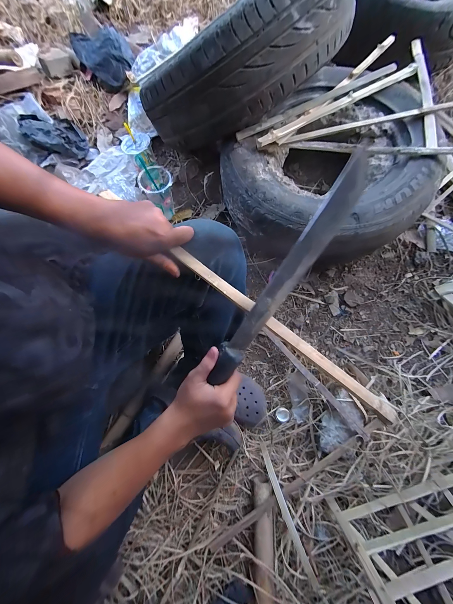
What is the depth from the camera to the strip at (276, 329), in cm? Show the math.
Edges: (175, 248), (397, 421)
True size across the line of sight ≈ 38.5 cm
Size in the image = √((397 − 175)² + (421 − 248)²) = 281 px
Focal length ≈ 220 px
Distance from the camera = focal length × true size / size in the image = 220 × 38.5 / 281 = 30.1 cm
